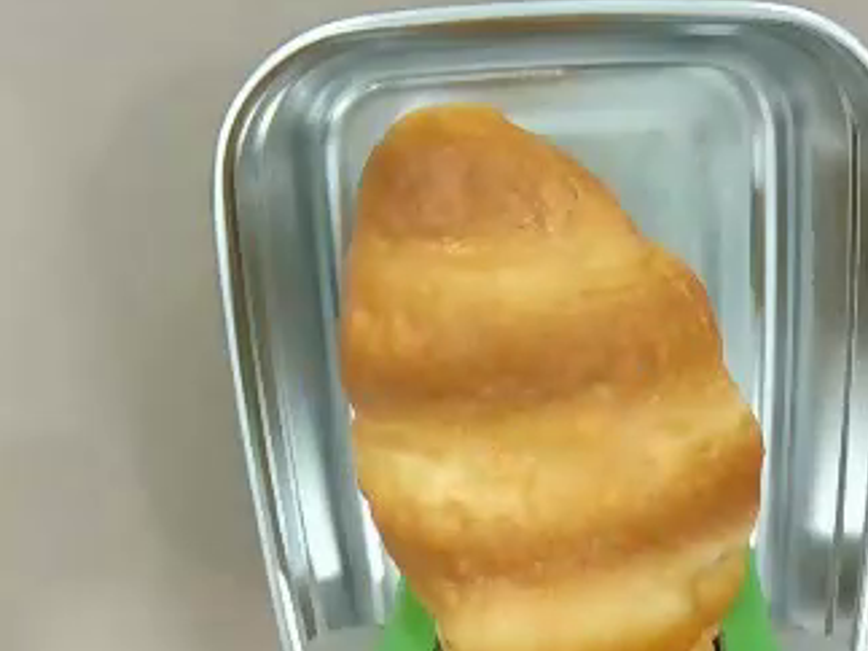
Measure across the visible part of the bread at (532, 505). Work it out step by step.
Physical span ≈ 4.4 cm
Endpoints: (386, 548), (758, 441)
Span in pixels = √((758 - 386)² + (548 - 441)²) = 387 px
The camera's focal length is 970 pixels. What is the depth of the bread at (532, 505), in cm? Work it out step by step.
Distance = focal length · physical span / span in pixels = 970 · 4.4 / 387 = 11.0 cm
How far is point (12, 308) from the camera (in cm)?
22.1
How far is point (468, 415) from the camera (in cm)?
10.1
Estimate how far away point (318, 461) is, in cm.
21.4
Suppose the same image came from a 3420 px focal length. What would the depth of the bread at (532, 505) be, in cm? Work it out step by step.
Distance = focal length · physical span / span in pixels = 3420 · 4.4 / 387 = 38.9 cm
